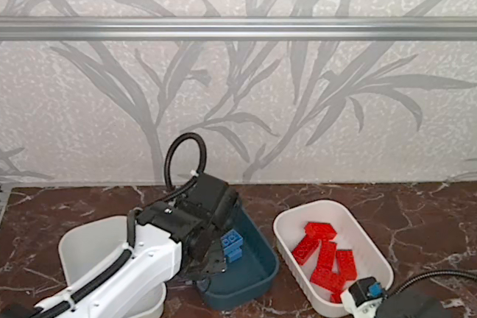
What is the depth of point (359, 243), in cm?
107.9
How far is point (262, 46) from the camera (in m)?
1.015
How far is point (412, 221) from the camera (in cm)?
117.1
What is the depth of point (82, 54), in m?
1.021
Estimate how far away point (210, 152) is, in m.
1.206
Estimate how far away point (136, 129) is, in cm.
115.8
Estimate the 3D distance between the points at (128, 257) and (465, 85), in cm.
82.7
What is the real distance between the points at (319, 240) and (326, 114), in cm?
26.6
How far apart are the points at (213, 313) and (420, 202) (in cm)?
54.0
